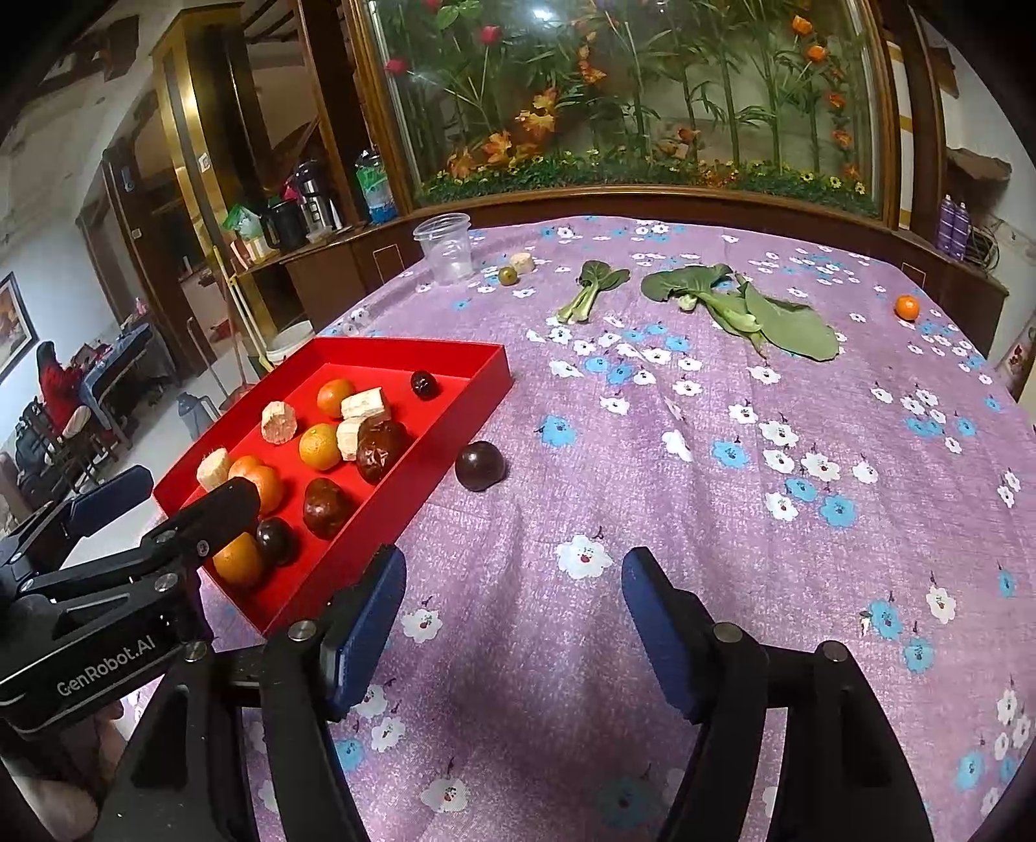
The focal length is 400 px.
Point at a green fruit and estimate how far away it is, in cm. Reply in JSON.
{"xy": [507, 276], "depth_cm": 44.0}
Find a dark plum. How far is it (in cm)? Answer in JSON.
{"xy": [479, 466], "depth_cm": 21.6}
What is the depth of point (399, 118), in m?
1.074
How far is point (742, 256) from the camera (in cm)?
43.8
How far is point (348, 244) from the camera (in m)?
1.279
